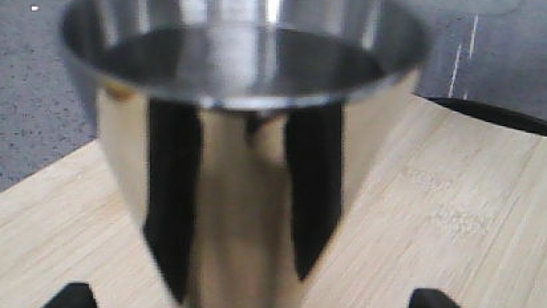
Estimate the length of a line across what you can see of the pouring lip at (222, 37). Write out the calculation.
True size ~ 4.7 cm
Endpoints: (59, 37), (426, 37)
Size in pixels = 426 - 59 = 367 px
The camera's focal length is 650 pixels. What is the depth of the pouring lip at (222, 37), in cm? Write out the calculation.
Distance from the camera = focal length * true size / size in pixels = 650 * 4.7 / 367 = 8.3 cm
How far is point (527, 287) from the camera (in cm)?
21.3
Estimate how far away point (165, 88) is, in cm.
9.4
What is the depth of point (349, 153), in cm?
7.5
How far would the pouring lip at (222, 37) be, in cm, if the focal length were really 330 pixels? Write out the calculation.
Distance from the camera = focal length * true size / size in pixels = 330 * 4.7 / 367 = 4.2 cm
